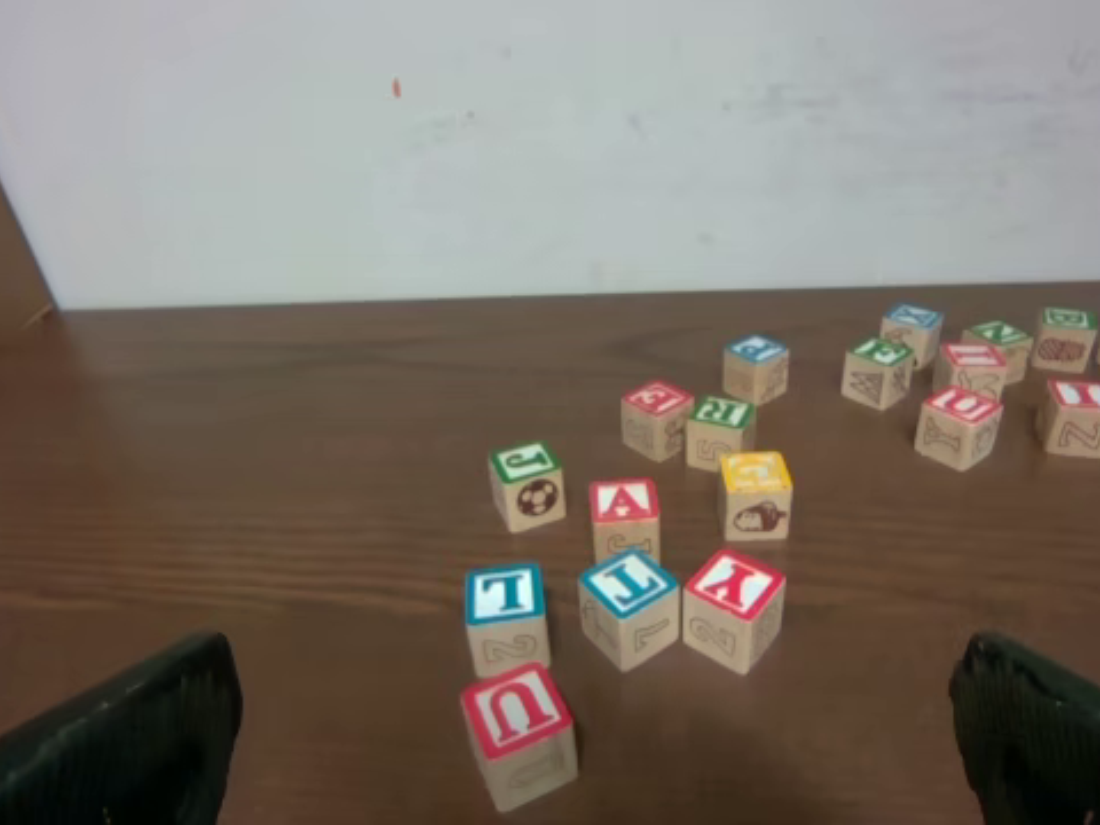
open gripper how much for the red-faced cube at (959, 413) (cm)? Tell me briefly. Answer: Probably around 3.8 cm.
Estimate how far from the lens the red-faced cube at (959, 413) is. (Unit: cm) Tell me briefly. Answer: That's 38.0 cm.
